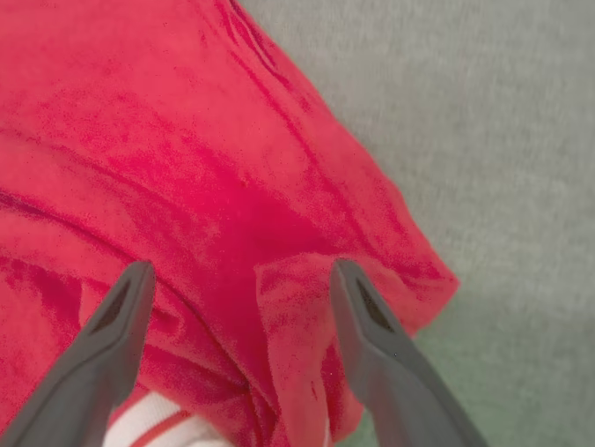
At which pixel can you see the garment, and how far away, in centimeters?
(21, 145), 16.9 centimeters

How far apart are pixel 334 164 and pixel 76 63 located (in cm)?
12.8

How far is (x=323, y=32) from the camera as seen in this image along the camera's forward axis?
192mm

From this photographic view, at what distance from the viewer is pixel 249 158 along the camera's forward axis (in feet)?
0.53

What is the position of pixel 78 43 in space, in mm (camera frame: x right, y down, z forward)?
(-102, -84, 186)

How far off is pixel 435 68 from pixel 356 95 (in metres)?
0.03

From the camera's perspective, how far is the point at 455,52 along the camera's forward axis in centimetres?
18.5

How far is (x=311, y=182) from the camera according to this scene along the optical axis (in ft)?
0.52

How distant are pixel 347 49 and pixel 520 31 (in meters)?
0.07

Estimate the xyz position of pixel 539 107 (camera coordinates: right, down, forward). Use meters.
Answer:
(0.091, -0.045, 0.177)

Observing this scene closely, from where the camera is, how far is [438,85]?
0.594 feet

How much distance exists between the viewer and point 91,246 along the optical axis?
0.506ft

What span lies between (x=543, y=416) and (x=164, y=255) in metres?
0.14

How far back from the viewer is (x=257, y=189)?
0.16 metres

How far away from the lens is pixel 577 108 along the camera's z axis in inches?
6.92

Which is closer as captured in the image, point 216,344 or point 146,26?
point 216,344

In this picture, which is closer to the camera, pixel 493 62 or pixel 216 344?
pixel 216 344
